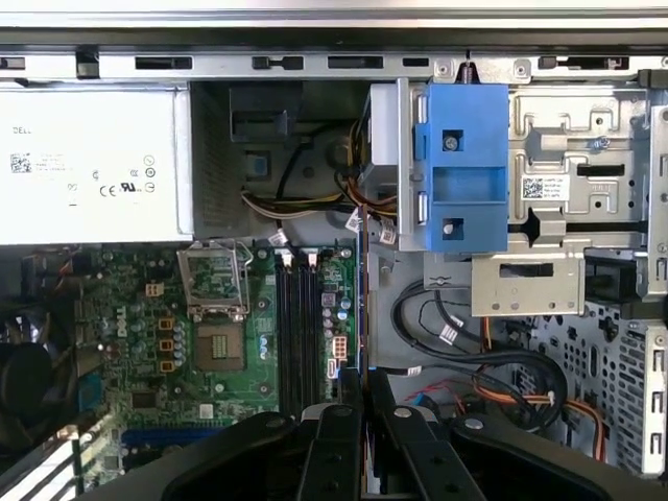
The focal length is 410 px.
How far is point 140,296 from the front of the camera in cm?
34.8

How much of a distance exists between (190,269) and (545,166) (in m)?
0.27

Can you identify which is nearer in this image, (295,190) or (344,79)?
(344,79)

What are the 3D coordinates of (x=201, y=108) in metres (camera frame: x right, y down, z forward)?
(-0.072, -0.080, 0.224)

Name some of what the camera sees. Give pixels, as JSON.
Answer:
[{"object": "ram", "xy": [361, 302]}]

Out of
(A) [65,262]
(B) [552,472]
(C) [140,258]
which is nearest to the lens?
(B) [552,472]

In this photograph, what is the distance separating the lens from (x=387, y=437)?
0.344 feet

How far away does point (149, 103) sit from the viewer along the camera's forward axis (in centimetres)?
20.6

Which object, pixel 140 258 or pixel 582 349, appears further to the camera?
pixel 140 258

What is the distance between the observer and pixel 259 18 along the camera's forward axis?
0.19 metres

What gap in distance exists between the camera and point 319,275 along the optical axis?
1.163 ft

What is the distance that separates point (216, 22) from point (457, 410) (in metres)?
0.34

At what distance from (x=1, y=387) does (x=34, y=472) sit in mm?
116

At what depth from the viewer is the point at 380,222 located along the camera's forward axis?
0.35 m

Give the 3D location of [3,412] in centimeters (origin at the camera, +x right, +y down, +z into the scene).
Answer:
(-19.3, 9.2, 23.8)

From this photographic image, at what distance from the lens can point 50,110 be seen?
205 millimetres

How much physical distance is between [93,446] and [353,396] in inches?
13.45

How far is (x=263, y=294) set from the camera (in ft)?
1.17
